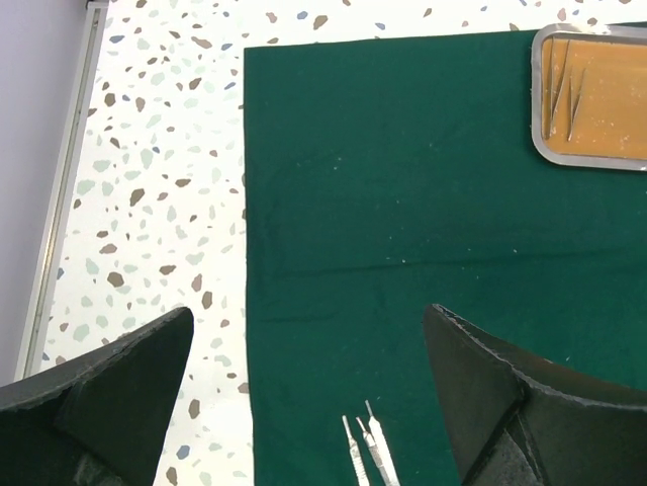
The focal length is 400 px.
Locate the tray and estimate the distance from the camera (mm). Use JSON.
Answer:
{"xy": [536, 101], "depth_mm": 476}

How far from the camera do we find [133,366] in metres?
0.102

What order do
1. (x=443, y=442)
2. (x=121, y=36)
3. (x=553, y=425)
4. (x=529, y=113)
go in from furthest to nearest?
(x=121, y=36), (x=529, y=113), (x=443, y=442), (x=553, y=425)

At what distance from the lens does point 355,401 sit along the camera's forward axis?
0.425m

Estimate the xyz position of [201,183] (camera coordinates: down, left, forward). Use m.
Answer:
(-0.076, 0.156, 0.478)

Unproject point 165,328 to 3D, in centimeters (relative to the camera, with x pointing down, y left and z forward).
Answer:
(2.6, 5.2, 12.3)

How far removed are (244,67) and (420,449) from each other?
1.634ft

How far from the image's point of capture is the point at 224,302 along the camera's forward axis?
45.2 centimetres

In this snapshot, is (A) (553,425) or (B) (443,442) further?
(B) (443,442)

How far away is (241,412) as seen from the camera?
429 millimetres

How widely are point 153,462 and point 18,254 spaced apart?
48.2 centimetres

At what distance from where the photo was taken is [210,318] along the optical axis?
1.471 ft

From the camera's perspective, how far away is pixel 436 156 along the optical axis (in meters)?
0.475

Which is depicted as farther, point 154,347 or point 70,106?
point 70,106

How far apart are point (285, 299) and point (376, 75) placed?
301 mm

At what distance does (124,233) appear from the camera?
0.468 metres

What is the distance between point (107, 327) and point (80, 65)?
354 mm

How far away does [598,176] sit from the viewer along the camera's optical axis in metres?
0.466

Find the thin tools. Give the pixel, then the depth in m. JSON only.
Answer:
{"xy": [573, 106], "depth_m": 0.481}
